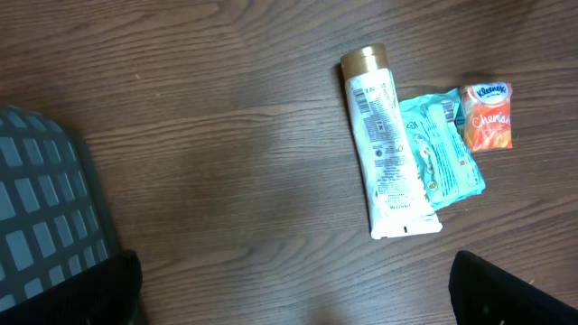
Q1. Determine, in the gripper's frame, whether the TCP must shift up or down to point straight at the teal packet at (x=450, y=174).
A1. Move down.

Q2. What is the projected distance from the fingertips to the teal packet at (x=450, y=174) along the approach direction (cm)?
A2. 21.1 cm more.

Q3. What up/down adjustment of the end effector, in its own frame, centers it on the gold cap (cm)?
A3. Shift 3.6 cm up to line up.

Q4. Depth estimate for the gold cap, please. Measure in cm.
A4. 29.5 cm from the camera.

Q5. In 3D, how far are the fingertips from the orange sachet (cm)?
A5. The gap is 31.0 cm.

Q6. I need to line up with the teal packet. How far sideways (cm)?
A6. Maybe 17.5 cm to the right.

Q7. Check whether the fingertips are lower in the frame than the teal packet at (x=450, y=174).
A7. Yes.

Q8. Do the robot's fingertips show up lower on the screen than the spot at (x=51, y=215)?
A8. Yes.

